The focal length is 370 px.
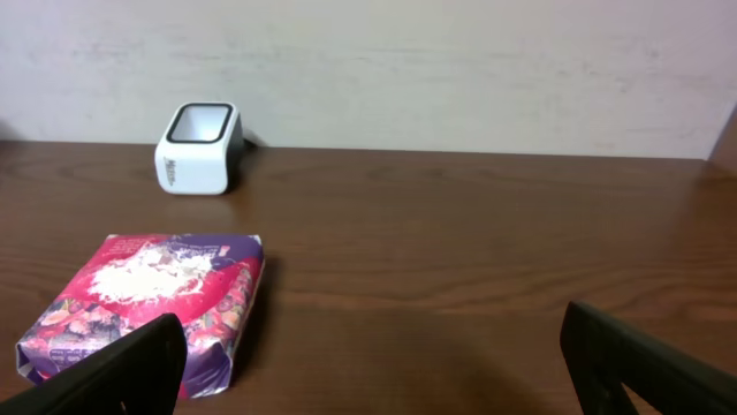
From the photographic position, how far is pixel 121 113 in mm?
594

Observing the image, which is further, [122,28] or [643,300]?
[122,28]

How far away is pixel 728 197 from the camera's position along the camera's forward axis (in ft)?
1.668

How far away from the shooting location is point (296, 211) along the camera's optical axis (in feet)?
1.484

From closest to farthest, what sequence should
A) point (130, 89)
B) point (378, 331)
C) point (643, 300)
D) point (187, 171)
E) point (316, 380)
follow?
point (316, 380), point (378, 331), point (643, 300), point (187, 171), point (130, 89)

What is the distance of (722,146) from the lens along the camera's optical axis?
0.587m

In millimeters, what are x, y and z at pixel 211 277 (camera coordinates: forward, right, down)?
(272, -112, 52)

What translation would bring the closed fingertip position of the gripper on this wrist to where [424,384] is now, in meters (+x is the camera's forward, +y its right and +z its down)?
(0.169, 0.042, 0.092)

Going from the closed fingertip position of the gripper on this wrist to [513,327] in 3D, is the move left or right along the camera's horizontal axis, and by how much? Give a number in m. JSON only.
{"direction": "right", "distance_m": 0.123}

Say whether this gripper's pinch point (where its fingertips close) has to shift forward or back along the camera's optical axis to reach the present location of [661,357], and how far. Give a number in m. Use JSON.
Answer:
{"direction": "back", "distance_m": 0.030}

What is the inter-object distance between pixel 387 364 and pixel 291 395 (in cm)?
7.1

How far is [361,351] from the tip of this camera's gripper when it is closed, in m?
0.206

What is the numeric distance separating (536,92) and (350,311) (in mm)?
449

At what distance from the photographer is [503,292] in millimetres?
344

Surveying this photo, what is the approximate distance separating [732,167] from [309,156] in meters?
0.659

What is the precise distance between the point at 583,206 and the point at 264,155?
18.24 inches

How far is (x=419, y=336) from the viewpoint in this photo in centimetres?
29.9

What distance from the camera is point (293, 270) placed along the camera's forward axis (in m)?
0.362

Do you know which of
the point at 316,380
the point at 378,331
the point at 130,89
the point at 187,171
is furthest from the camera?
the point at 130,89

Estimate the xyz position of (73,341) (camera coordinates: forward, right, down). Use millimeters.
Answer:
(229, -181, 84)

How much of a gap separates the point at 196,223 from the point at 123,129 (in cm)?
30.7

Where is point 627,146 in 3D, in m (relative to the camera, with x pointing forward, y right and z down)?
(0.605, 0.428, -0.096)

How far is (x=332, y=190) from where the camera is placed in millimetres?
499

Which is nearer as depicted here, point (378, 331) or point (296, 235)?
point (378, 331)

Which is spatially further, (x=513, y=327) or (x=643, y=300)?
(x=643, y=300)

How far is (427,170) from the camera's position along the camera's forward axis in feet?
1.829

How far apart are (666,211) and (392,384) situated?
437 millimetres
